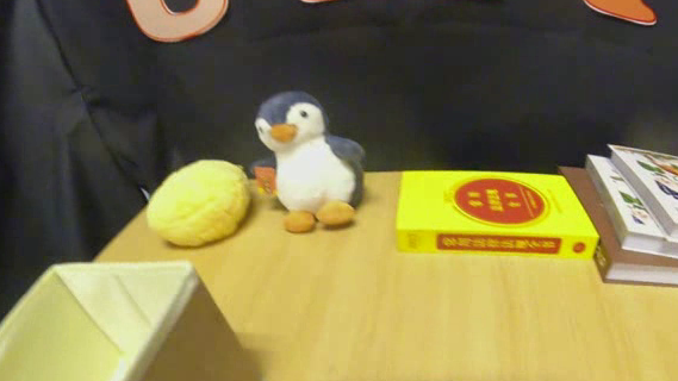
camera-nearest of the point at (201, 349) and the yellow round plush: The point at (201, 349).
point-to-point distance the point at (577, 333)–the point at (354, 182): 37.8 centimeters.
yellow book (x, y): (497, 212)
nearer item, the point at (369, 270) vs the point at (486, 119): The point at (369, 270).
